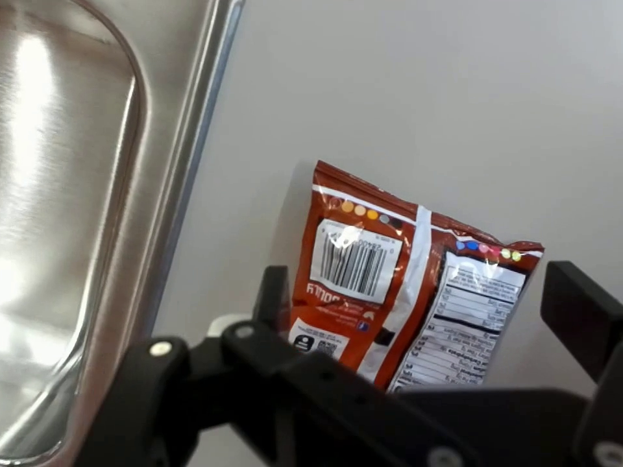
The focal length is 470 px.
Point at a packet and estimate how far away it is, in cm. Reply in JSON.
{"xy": [410, 283], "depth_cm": 23.7}
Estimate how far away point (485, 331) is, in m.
0.25
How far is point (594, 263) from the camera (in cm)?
27.1
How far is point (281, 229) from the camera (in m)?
0.26
